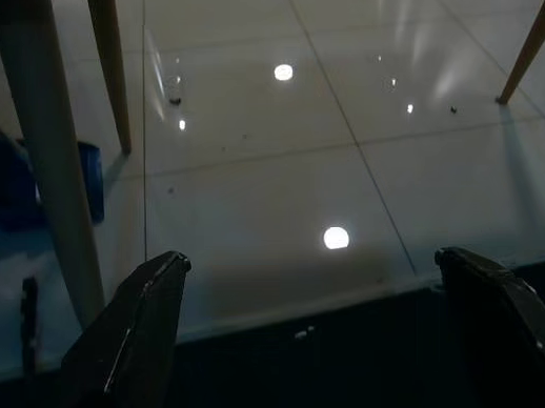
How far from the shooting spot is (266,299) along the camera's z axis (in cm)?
90.8

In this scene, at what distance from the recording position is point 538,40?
1.046 metres

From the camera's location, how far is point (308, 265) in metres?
0.953

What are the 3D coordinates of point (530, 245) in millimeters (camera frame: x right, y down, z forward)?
(587, 94, 965)

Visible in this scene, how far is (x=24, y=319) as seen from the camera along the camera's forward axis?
2.912ft

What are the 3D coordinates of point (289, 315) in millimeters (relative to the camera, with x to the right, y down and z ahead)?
(36, 228, 882)

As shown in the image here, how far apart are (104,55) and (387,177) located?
710 mm

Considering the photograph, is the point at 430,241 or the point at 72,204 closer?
the point at 72,204

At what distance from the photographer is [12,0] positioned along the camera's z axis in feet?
1.132

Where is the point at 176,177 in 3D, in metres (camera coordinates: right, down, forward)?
(-0.247, -0.070, 1.126)

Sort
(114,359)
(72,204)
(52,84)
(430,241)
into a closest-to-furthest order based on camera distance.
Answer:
(114,359) < (52,84) < (72,204) < (430,241)

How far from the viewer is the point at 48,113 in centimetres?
41.9

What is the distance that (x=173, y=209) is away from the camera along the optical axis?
1.062m

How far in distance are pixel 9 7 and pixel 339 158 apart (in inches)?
35.00

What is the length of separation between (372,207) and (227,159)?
40.0 centimetres

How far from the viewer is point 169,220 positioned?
1.041 metres

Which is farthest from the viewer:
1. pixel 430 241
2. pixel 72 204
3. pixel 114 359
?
pixel 430 241

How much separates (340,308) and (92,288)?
49.3cm

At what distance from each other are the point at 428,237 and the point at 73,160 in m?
0.783

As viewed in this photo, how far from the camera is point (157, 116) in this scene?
1273mm

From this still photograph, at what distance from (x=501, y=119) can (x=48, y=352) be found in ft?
4.175

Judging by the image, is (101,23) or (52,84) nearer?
(52,84)

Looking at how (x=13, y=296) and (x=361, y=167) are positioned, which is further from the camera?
(x=361, y=167)
